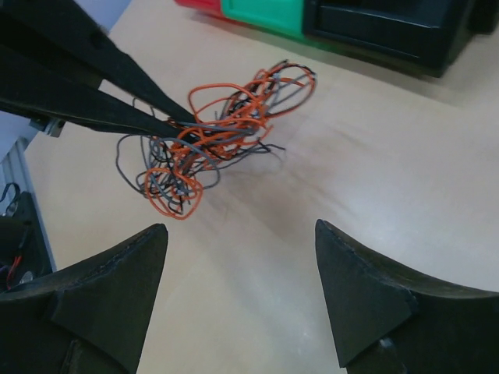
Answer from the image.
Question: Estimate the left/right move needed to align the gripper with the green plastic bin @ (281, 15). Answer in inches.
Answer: right by 1.3

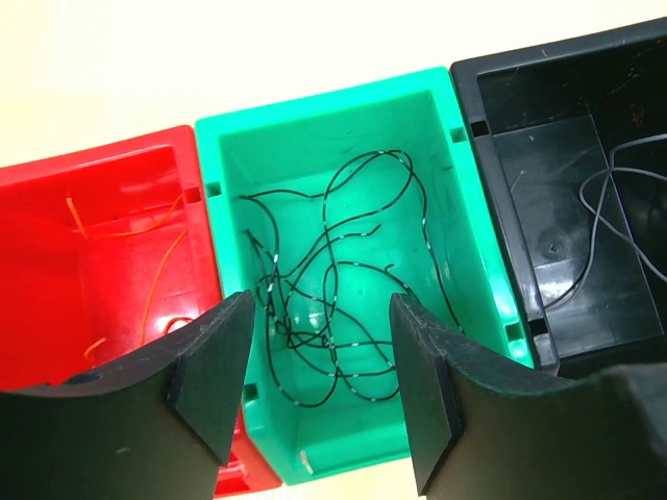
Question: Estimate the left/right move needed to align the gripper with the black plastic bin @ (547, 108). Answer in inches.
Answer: right by 5.0

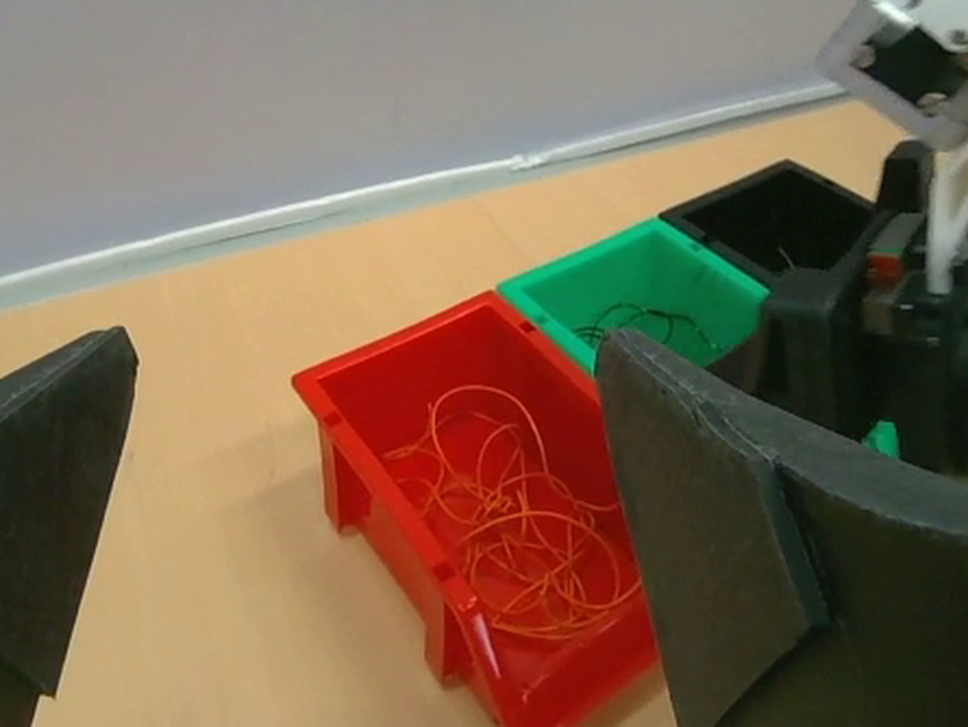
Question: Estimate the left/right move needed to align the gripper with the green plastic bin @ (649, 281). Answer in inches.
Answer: right by 6.1

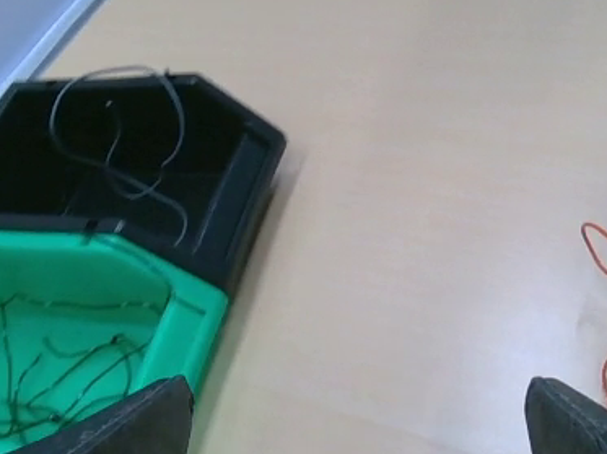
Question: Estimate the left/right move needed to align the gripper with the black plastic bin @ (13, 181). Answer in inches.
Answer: left by 9.1

